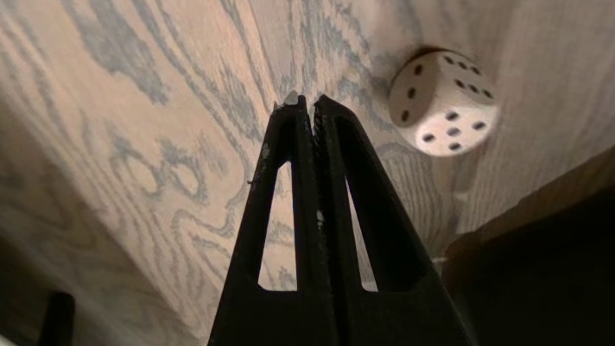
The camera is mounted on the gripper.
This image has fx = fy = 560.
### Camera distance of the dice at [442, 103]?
From the viewpoint of this photo, the dice at [442, 103] is 33.0 cm away.

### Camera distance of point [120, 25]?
From the viewpoint of this photo, point [120, 25] is 30.8 cm away.

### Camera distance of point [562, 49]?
From the viewpoint of this photo, point [562, 49] is 37.2 cm away.

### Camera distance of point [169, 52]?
From the viewpoint of this photo, point [169, 52] is 32.9 cm away.

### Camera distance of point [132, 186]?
From the viewpoint of this photo, point [132, 186] is 43.5 cm away.

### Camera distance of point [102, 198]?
From the viewpoint of this photo, point [102, 198] is 44.4 cm away.

